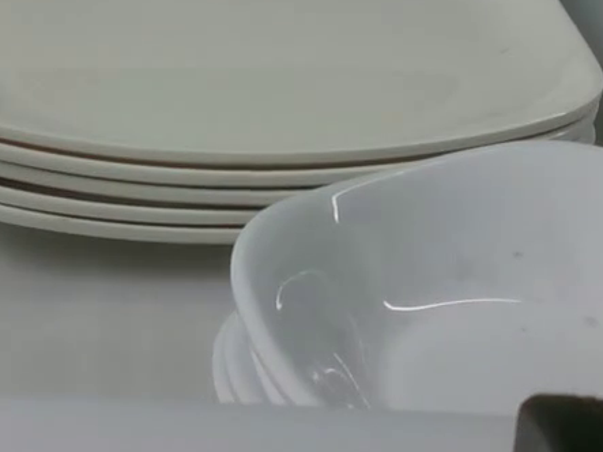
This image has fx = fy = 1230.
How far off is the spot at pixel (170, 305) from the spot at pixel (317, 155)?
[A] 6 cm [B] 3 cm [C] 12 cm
A

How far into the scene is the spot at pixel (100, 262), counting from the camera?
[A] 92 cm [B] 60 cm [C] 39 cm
C

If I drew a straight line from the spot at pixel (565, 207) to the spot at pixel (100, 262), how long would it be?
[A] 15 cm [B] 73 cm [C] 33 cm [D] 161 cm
A

